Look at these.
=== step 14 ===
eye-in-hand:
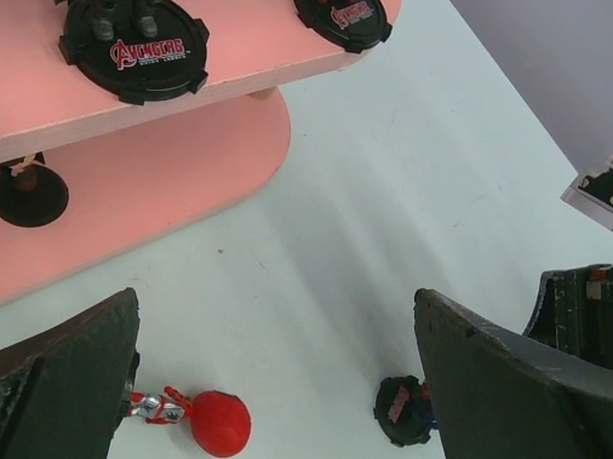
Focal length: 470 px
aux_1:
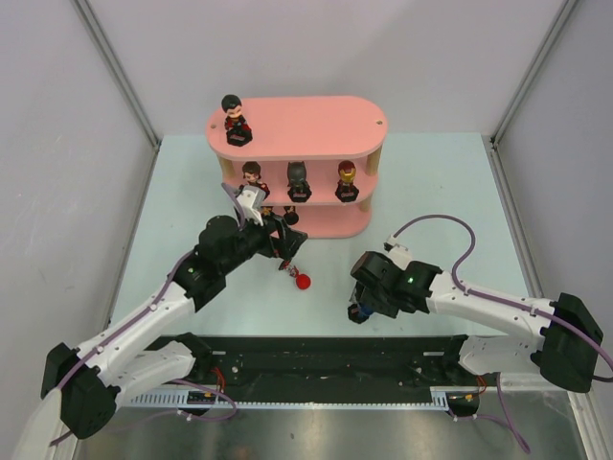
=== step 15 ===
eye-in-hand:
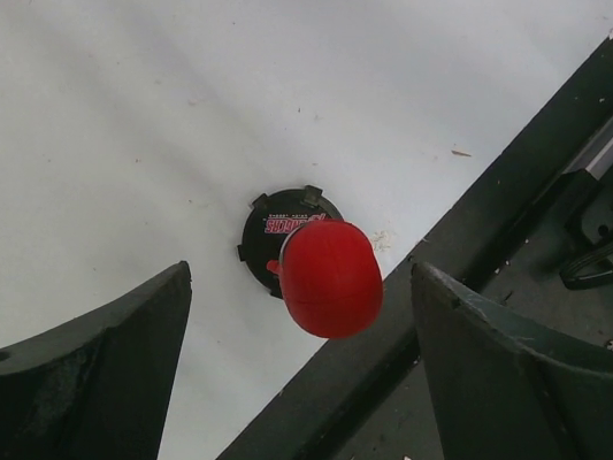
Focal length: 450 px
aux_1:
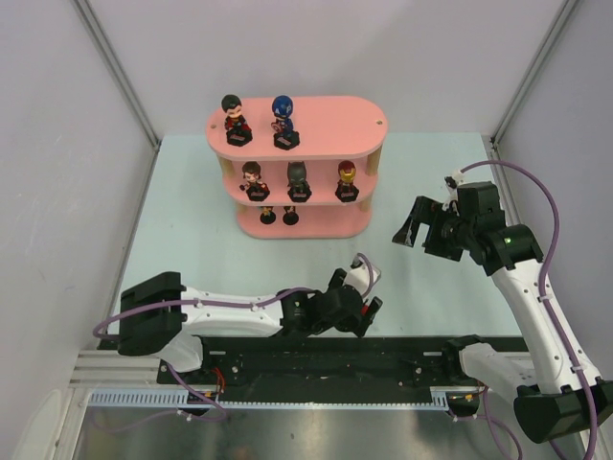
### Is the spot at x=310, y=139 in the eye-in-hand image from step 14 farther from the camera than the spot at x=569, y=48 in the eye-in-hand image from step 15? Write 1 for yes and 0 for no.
1

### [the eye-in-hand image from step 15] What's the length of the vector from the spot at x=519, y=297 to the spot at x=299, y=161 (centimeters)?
14.1 centimeters.

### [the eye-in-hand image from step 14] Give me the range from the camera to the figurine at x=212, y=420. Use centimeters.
29.3 centimeters.

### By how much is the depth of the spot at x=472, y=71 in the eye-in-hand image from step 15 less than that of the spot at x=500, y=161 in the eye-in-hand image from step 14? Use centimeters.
35.3 centimeters.

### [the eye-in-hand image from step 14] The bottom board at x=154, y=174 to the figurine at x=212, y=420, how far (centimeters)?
18.1 centimeters.

